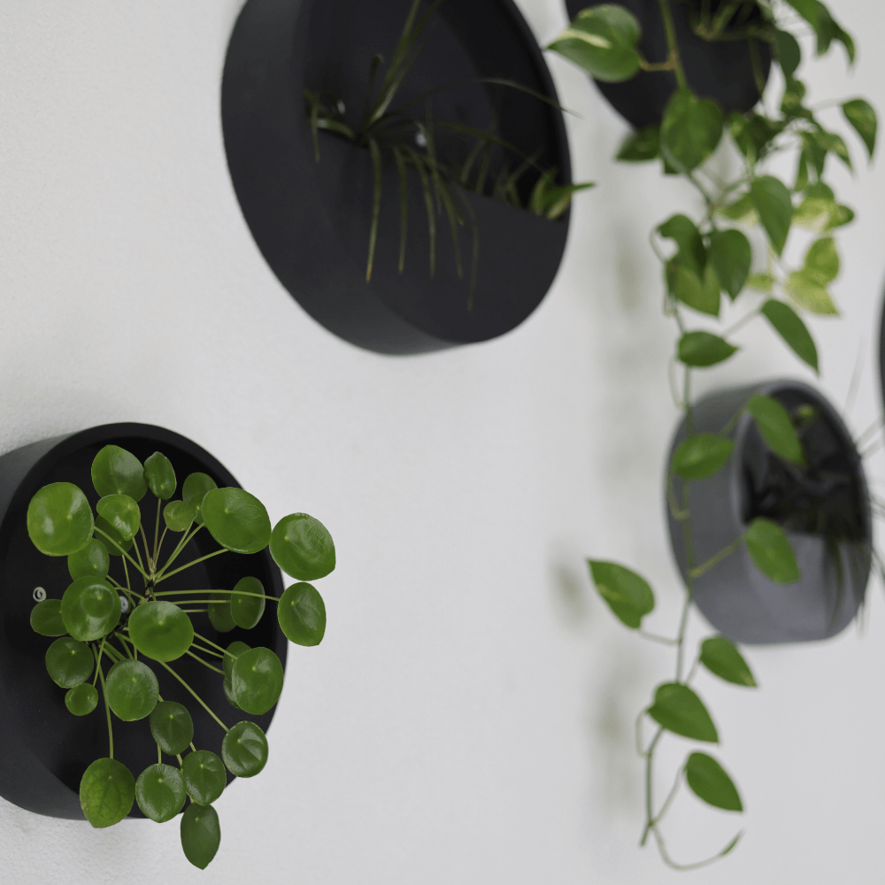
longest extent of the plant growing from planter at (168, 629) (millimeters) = 205
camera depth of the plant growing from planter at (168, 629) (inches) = 24.2
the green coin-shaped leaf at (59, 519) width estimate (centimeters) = 3.4
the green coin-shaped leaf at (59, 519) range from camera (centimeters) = 60.7
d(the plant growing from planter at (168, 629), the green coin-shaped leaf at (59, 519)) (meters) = 0.073
